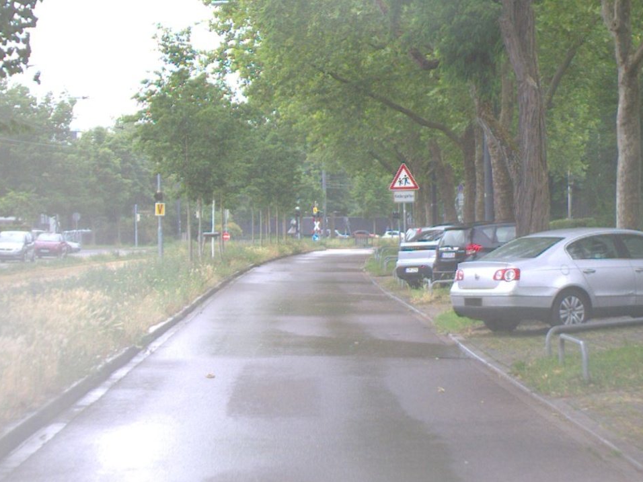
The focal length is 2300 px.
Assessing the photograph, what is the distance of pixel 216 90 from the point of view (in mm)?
65389

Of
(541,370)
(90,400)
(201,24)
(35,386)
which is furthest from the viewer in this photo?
(201,24)

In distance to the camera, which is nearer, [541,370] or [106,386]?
[106,386]

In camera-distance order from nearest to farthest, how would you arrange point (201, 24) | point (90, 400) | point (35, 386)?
point (35, 386) < point (90, 400) < point (201, 24)

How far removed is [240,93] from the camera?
72.2 m

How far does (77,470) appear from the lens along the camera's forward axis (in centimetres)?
1460

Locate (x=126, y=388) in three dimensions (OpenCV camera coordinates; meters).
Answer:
(-1.83, 1.38, 21.65)

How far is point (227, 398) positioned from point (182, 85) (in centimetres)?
4519

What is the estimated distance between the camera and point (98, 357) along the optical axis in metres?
22.4

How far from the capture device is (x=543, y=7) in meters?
49.8

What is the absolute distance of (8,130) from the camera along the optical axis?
21.8 m

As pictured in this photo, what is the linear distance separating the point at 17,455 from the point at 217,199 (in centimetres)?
5728

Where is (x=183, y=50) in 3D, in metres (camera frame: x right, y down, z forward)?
(-3.84, -5.29, 64.25)

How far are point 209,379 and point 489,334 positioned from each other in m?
10.4

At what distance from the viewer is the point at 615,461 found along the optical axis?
15.8 meters

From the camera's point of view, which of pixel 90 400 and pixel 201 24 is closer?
pixel 90 400

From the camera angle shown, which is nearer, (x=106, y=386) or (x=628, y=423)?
(x=628, y=423)

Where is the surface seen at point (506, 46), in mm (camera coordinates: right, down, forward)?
(4114, -4296, 51363)

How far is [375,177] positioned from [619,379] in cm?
4194

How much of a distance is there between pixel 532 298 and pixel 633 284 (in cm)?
171

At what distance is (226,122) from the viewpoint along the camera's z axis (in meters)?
64.8

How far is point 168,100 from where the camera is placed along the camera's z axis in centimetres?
6552

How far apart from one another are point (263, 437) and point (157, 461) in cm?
181
